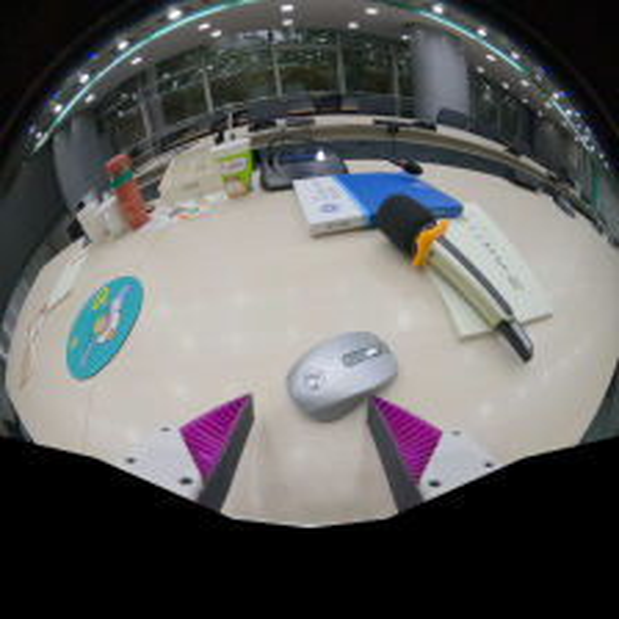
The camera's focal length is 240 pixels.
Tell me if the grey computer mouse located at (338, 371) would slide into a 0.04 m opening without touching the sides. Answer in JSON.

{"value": false}

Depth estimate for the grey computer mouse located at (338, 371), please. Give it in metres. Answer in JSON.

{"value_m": 0.187}

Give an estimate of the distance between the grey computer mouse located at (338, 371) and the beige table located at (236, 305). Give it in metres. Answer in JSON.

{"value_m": 0.159}

